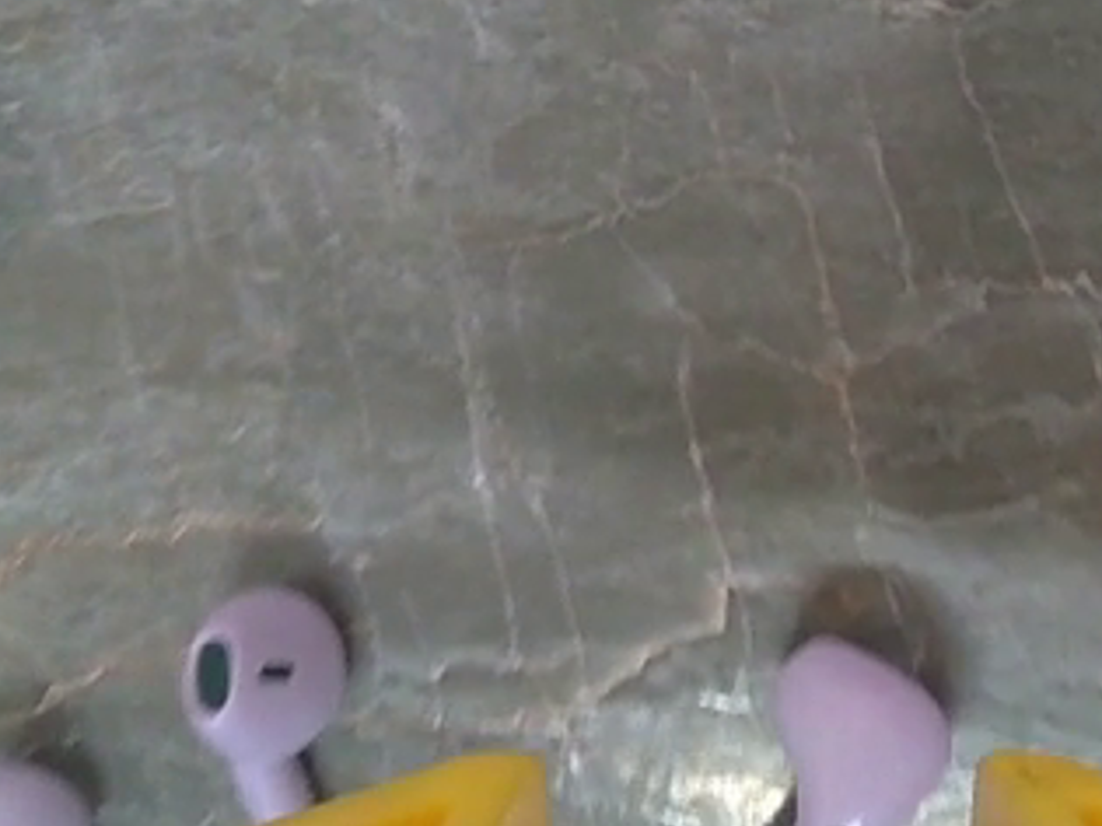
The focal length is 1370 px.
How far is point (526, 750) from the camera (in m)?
0.133
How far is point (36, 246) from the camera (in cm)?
13.7
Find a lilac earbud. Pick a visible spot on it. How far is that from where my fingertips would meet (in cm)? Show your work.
Where the fingertips would meet: pixel (761, 811), depth ≈ 9.3 cm
Lilac earbud: pixel (264, 677), depth ≈ 12.5 cm
Ahead = object depth - fingertip depth = 12.5 - 9.3 = 3.2 cm
Right of the fingertips ≈ -4.6 cm
Down from the fingertips ≈ 0.0 cm
Distance = sqrt(ahead^2 + right^2 + down^2) = sqrt(3.2^2 + (-4.6)^2 + 0.0^2) = 5.6 cm
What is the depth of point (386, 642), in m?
0.135
